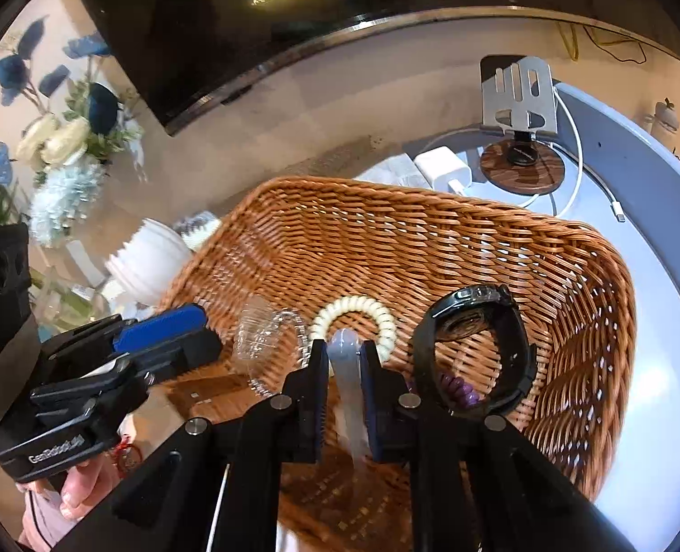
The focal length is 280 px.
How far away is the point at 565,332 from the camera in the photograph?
4.69 inches

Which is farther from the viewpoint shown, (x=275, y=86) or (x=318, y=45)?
(x=275, y=86)

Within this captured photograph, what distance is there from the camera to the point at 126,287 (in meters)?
0.243

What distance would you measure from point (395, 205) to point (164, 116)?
0.623 feet

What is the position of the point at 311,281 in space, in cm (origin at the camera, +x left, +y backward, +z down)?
(2.3, -22.3, 0.4)

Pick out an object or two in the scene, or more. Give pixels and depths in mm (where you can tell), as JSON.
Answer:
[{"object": "phone stand", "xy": [520, 103], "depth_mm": 165}, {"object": "translucent hair clip", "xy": [346, 384], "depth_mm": 119}, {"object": "purple spiral tie", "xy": [457, 388]}, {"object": "cream spiral hair tie", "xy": [357, 314]}, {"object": "black watch", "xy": [475, 352], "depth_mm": 146}]

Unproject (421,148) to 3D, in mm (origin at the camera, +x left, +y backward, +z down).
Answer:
(-97, -297, -152)

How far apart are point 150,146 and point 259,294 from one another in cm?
24.6

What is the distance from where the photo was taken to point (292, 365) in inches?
7.05

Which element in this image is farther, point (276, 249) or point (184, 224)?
point (184, 224)

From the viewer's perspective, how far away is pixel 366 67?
0.238m

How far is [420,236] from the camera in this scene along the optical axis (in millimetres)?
174

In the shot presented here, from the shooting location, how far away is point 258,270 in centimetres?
24.6

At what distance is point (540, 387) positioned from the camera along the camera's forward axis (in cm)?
11.8

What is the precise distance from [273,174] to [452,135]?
0.232 m

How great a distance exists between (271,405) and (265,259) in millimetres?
190

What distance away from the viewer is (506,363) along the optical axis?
0.126 metres

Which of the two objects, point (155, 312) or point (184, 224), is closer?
point (155, 312)
